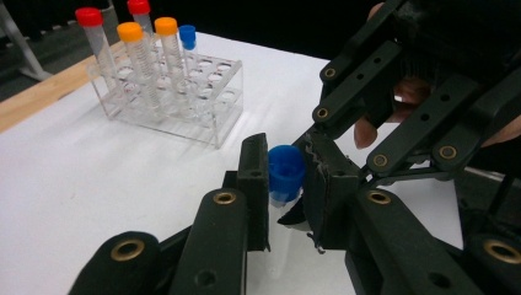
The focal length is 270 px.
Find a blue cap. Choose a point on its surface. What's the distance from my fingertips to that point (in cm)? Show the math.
Where the fingertips would meet: at (283, 165), depth ≈ 11.4 cm
Blue cap: at (286, 169), depth ≈ 9.6 cm
Ahead = object depth − fingertip depth = 9.6 − 11.4 = -1.8 cm
Right of the fingertips ≈ 0.0 cm
Down from the fingertips ≈ 0.0 cm
Straight-line distance = √(ahead² + right² + down²) = √((-1.8)² + 0.0² + 0.0²) = 1.8 cm
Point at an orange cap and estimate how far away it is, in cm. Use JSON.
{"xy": [129, 28], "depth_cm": 24.9}
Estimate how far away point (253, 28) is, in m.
1.102
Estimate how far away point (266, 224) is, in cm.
8.0
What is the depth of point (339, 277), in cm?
21.5
